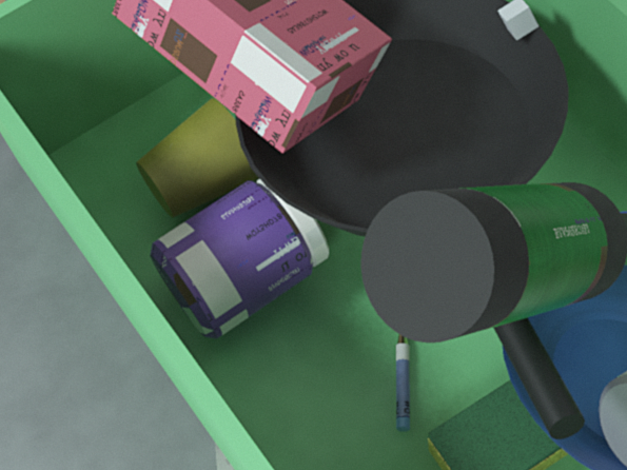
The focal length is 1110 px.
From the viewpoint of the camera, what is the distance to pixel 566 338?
2.618ft

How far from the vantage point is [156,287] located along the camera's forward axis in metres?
0.888

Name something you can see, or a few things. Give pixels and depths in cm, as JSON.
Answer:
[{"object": "cup", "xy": [196, 161], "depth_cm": 86.5}, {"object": "pen", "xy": [403, 385], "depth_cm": 81.8}, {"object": "sponge", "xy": [492, 448], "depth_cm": 76.2}]

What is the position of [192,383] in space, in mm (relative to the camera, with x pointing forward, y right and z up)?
(665, -72, -88)

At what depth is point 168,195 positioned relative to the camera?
86.5 cm

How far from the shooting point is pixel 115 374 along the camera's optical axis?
2.818 ft

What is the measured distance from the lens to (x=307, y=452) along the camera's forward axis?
0.811m

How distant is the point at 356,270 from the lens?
34.56 inches

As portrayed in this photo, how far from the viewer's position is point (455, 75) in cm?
85.7

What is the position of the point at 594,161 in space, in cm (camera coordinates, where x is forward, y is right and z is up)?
(90.4, 23.0, 6.0)

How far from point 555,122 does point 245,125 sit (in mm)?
222

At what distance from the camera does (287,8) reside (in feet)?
2.537
